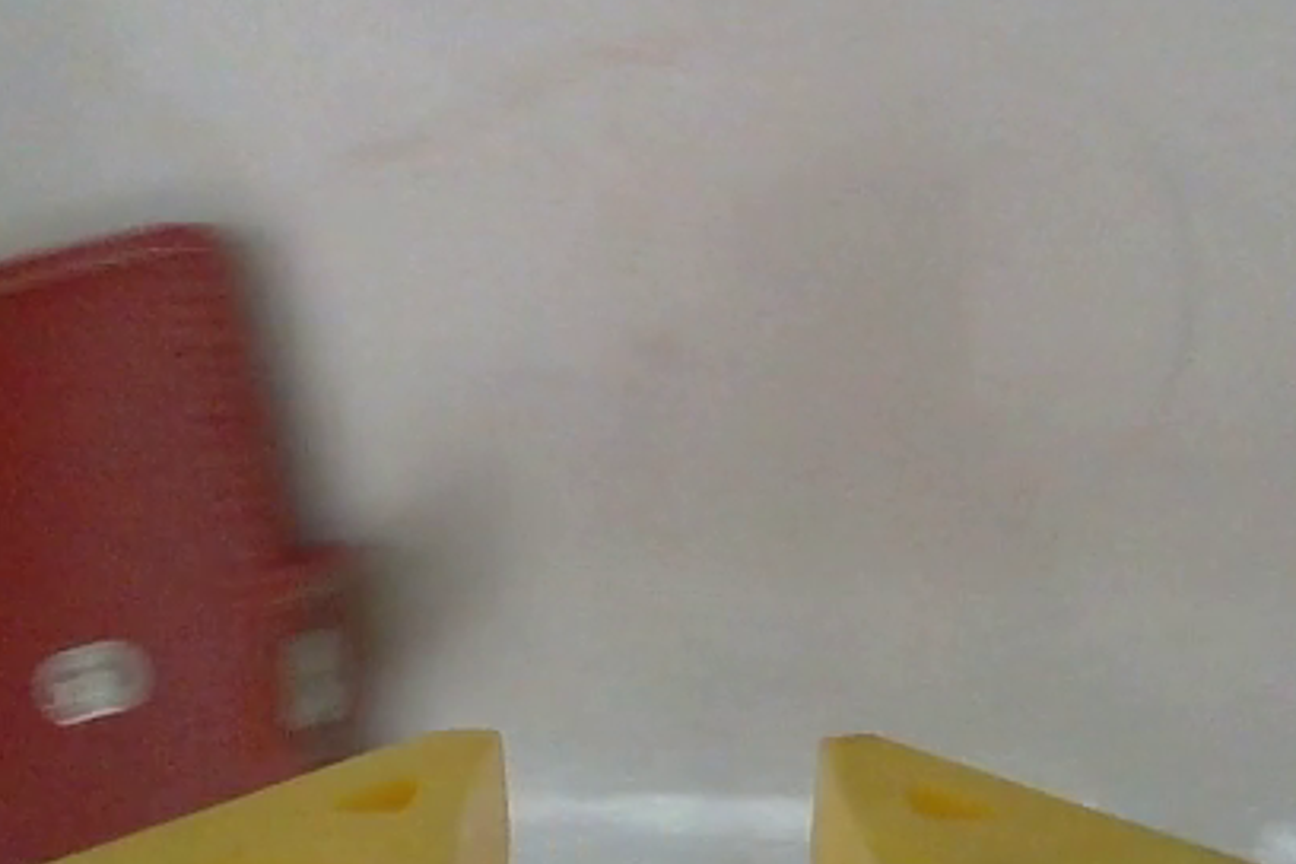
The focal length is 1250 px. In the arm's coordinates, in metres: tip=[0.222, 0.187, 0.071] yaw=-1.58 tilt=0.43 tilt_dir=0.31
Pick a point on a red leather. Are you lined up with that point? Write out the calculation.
Red leather: at (49, 478)
Where the gripper would land: (730, 596)
Offset right in the picture ≈ -0.084 m
Offset up in the picture ≈ 0.013 m
Picture right, in the arm's axes = (cos(yaw), sin(yaw)) = (cos(-1.58), sin(-1.58)) = (-0.009, -1.000)
Picture up, in the arm's axes = (-sin(yaw), cos(yaw)) = (1.000, -0.009)
Move = offset right × picture right + offset up × picture up = -0.084 × (-0.009, -1.000) + 0.013 × (1.000, -0.009) = (0.014, 0.084) m
Goal = tip + move = (0.222, 0.187) + (0.014, 0.084) = (0.236, 0.271) m
Length of the move = √(0.014² + 0.084²) = 0.085 m
Lined up (within 0.02 m)? 0.085 ≥ 0.02, so no
